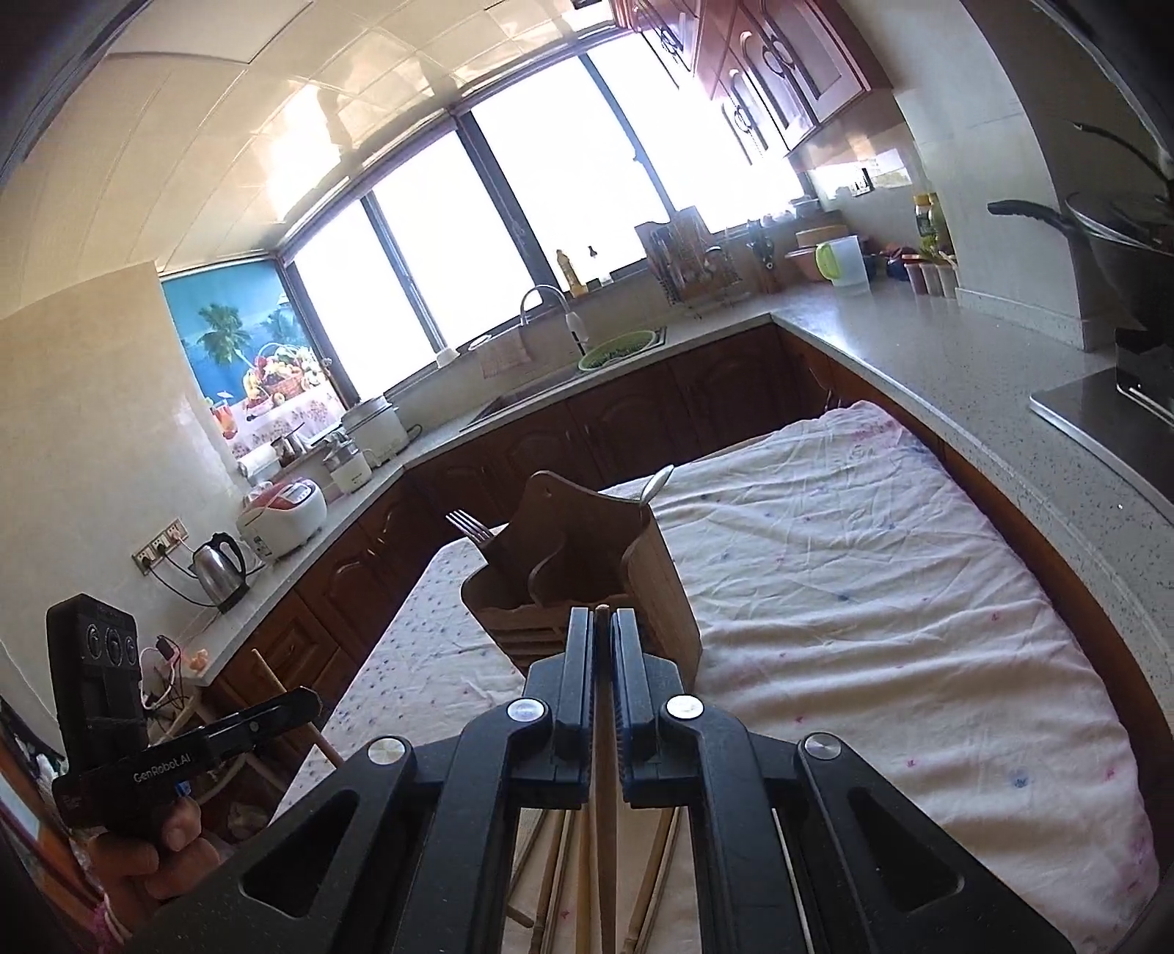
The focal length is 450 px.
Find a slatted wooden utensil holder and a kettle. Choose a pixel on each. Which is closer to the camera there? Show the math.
Slatted wooden utensil holder: pixel (572, 544), depth ≈ 33.8 cm
Kettle: pixel (221, 577), depth ≈ 108.4 cm
Depths: 33.8 < 108.4
Answer: slatted wooden utensil holder
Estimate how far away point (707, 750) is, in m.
0.07
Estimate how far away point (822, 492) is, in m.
0.46
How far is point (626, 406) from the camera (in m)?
1.42
